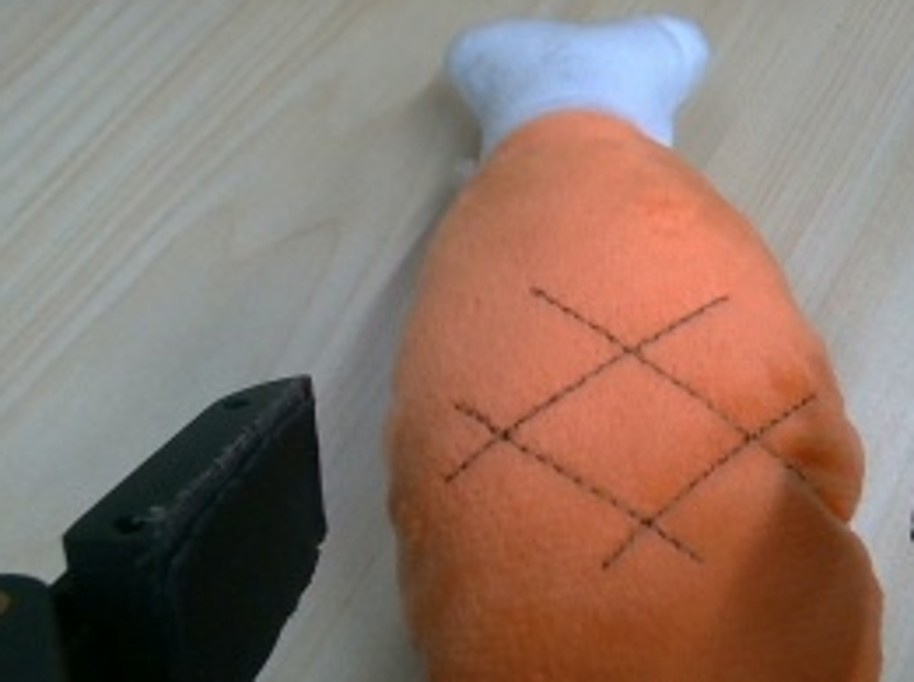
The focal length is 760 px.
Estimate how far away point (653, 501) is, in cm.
10.3
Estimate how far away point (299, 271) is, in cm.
16.2
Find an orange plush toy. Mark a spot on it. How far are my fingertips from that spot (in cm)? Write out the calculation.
Where the fingertips would meet: pixel (622, 414), depth ≈ 11.2 cm
Orange plush toy: pixel (639, 582), depth ≈ 10.0 cm
Forward = object depth − fingertip depth = 10.0 − 11.2 = -1.2 cm
Right of the fingertips ≈ 0.1 cm
Down from the fingertips ≈ 2.1 cm
Distance = √(forward² + right² + down²) = √((-1.2)² + 0.1² + 2.1²) = 2.4 cm
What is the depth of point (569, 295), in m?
0.113
